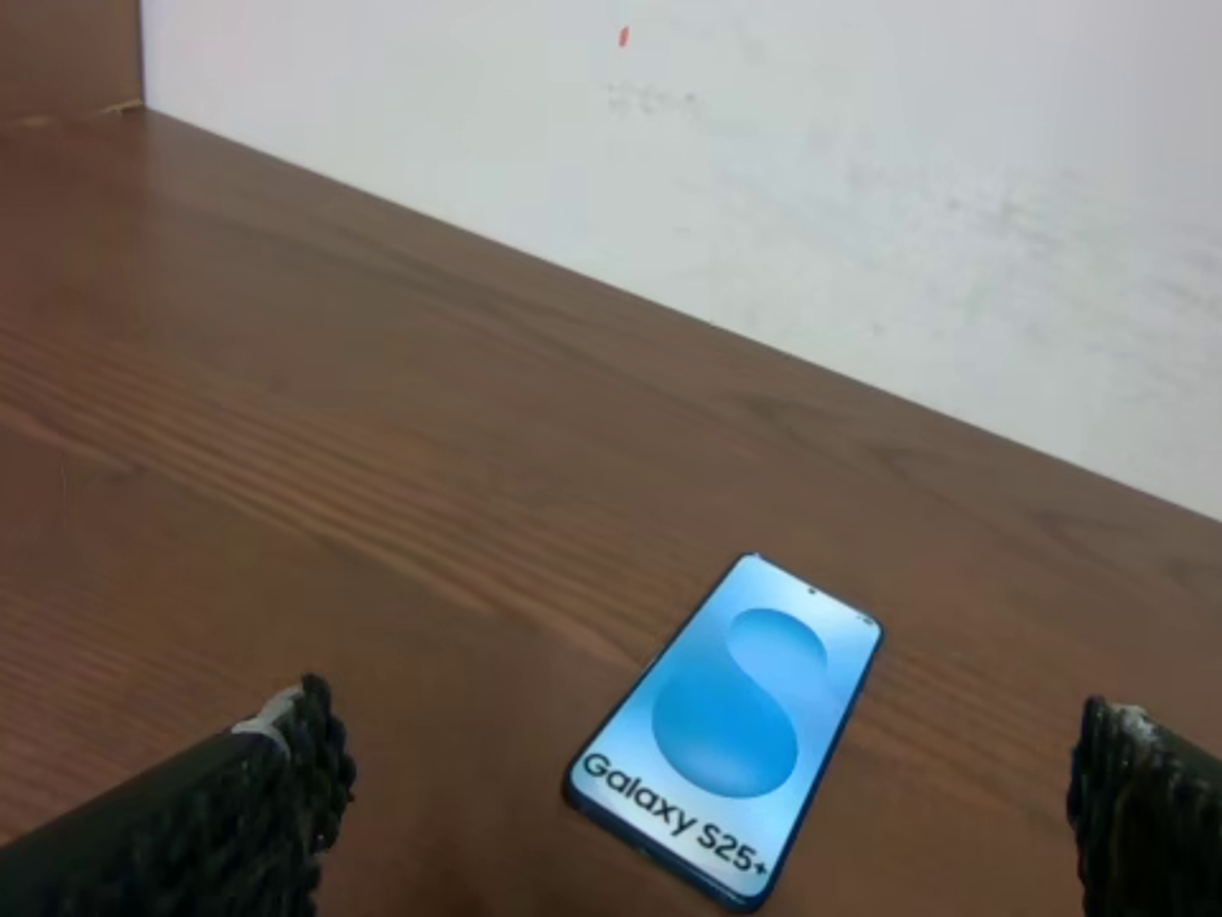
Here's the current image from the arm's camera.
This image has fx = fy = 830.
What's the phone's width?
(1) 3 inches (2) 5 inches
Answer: 1
